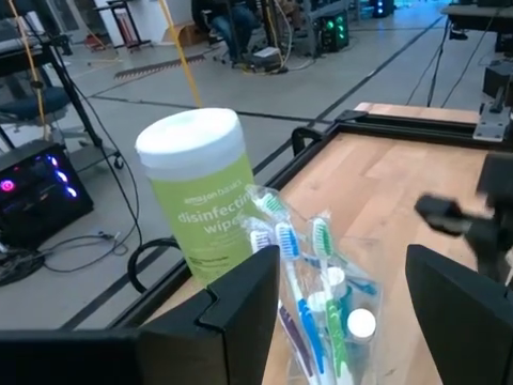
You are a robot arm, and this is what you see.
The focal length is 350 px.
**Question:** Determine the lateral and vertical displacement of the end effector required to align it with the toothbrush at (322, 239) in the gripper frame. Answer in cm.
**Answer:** left 0.1 centimetres / down 6.8 centimetres

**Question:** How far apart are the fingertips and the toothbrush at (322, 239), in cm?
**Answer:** 16.0 centimetres

